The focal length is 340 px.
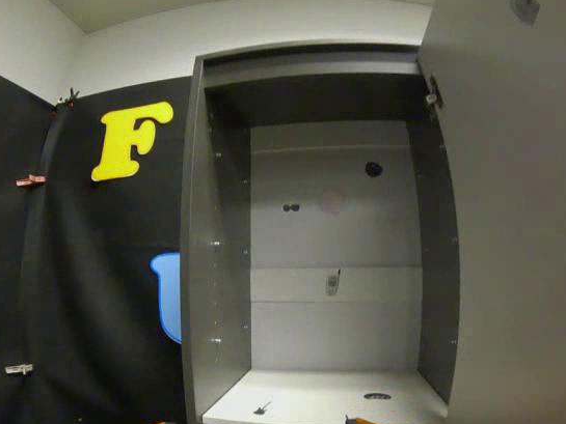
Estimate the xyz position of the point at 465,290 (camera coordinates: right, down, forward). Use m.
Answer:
(0.211, 0.091, 0.332)

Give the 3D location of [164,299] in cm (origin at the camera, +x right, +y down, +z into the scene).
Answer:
(-31.1, 25.2, 80.5)

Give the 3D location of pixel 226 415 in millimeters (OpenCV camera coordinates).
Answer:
(-74, 310, 368)

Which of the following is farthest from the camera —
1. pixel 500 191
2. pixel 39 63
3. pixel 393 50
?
pixel 39 63

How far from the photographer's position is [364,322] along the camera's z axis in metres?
0.60

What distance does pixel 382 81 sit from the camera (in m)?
0.49

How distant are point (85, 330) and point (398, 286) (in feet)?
2.80

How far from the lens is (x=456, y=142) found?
1.198ft

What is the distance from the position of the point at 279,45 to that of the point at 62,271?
0.90 metres

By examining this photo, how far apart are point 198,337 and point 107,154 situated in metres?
0.83

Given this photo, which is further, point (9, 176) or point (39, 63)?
point (39, 63)

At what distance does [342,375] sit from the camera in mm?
546

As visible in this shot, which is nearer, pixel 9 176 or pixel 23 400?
pixel 23 400

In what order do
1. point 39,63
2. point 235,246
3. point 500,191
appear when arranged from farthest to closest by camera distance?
point 39,63, point 235,246, point 500,191

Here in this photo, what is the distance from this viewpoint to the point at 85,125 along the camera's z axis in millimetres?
1013

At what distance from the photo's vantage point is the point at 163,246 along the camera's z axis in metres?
0.85

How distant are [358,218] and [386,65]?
1.122ft

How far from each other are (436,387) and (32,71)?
5.303 ft

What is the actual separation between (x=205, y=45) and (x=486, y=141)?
1233 mm

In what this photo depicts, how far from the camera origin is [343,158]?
70.4cm

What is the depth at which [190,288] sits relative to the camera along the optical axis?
39.3 centimetres

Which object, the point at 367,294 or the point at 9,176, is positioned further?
the point at 9,176

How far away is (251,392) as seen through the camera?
18.20 inches
